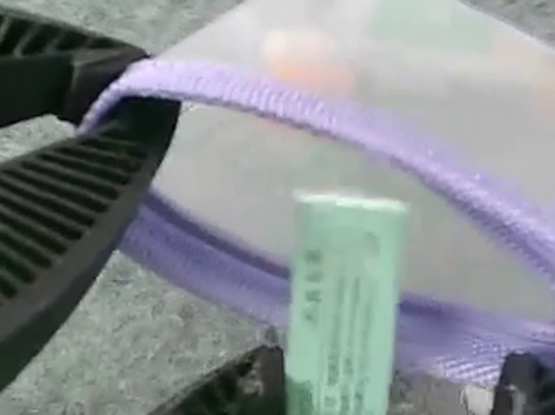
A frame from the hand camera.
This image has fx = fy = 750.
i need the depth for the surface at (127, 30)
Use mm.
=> ~314 millimetres
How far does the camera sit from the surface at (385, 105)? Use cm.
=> ~28.1 centimetres
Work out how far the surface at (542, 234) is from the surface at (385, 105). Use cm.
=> ~14.8 centimetres
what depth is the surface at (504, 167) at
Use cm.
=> ~26.4 centimetres
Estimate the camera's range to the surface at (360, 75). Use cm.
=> ~28.6 centimetres
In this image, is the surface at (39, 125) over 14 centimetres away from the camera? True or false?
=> true
